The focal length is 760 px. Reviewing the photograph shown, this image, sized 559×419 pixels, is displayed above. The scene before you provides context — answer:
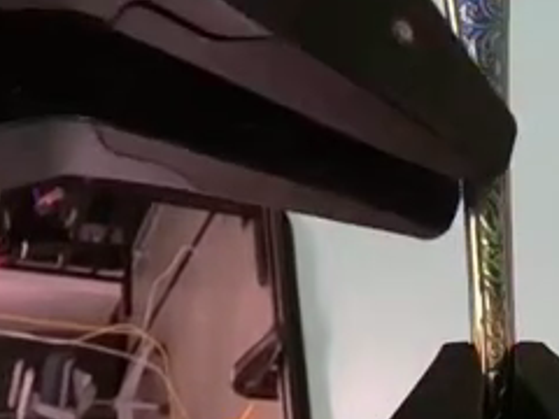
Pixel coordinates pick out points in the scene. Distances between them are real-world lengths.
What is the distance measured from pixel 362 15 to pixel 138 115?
1.43 inches

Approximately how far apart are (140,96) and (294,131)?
0.022 m

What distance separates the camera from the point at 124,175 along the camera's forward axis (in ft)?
0.396

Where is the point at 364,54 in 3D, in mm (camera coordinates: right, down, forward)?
(11, -19, 94)

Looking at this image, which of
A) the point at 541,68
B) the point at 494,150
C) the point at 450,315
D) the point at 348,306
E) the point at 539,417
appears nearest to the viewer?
the point at 539,417

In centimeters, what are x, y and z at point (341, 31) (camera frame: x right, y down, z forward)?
(0.8, -2.2, 9.4)

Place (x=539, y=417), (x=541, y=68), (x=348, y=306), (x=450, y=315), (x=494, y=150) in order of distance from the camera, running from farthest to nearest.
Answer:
1. (x=348, y=306)
2. (x=450, y=315)
3. (x=541, y=68)
4. (x=494, y=150)
5. (x=539, y=417)

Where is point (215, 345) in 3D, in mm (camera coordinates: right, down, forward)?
(-279, 627, 3554)

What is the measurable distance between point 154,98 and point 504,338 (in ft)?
0.197

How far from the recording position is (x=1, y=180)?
12.0 centimetres

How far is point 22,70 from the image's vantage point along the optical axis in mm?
114

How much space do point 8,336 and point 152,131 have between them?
454.9cm

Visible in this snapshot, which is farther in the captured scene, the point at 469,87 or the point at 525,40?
the point at 525,40

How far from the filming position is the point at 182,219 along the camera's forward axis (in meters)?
4.350

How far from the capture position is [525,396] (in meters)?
0.084

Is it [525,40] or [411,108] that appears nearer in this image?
[411,108]

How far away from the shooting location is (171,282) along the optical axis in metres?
4.420

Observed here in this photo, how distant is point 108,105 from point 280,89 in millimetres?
30

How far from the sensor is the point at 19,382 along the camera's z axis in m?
4.138

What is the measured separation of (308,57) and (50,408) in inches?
170.05

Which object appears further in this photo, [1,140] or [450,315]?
[450,315]

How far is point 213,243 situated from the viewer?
3.823 meters

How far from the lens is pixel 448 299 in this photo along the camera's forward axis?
0.398 meters
